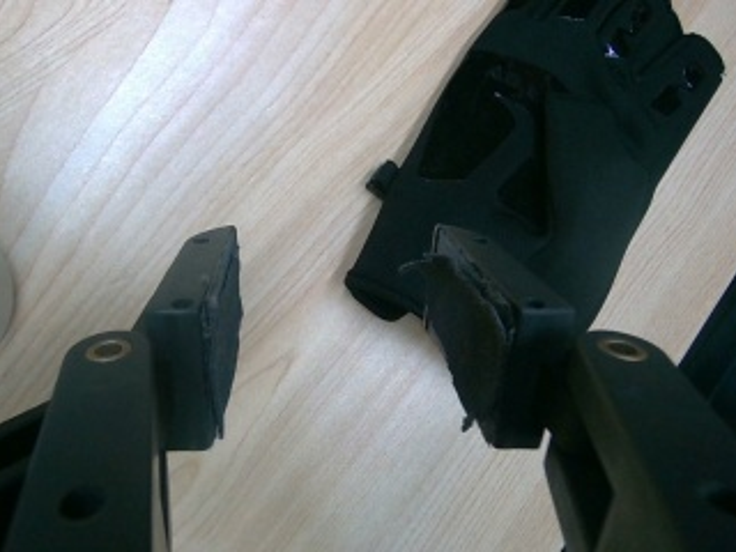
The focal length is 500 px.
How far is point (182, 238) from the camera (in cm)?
18.2
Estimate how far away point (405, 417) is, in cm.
18.5
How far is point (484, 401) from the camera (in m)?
0.085
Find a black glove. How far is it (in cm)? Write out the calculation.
Pixel: (583, 83)
Endpoints: (433, 110), (638, 219)
Apparent size = √((638 - 433)² + (219 - 110)²) = 232 px
Real size ≈ 9.1 cm
Depth = focal length × real size / apparent size = 500 × 9.1 / 232 = 19.6 cm
